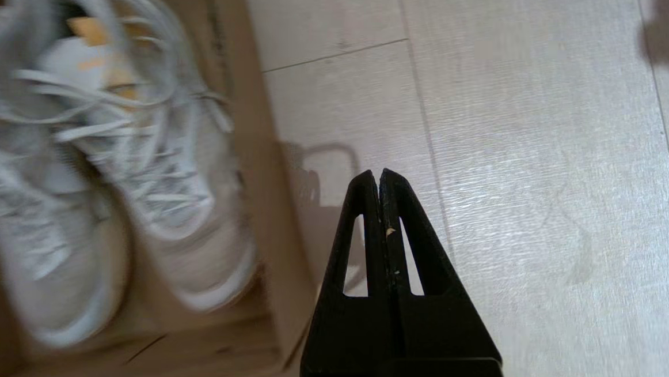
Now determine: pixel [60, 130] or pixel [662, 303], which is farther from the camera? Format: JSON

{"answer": "pixel [662, 303]"}

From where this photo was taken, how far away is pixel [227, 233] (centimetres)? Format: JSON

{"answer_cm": 30.2}

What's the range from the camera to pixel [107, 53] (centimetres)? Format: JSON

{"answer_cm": 26.4}

